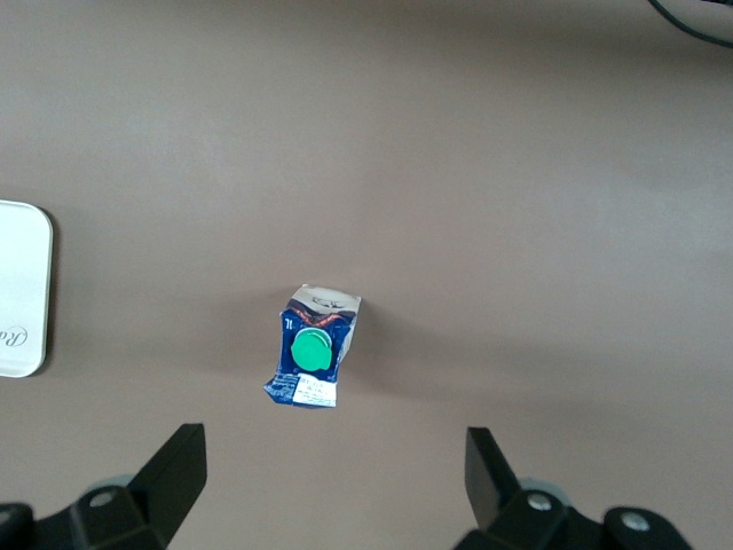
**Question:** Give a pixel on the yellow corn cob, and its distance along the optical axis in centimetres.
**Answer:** yellow corn cob not visible

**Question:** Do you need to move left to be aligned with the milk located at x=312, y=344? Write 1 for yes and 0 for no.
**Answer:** 1

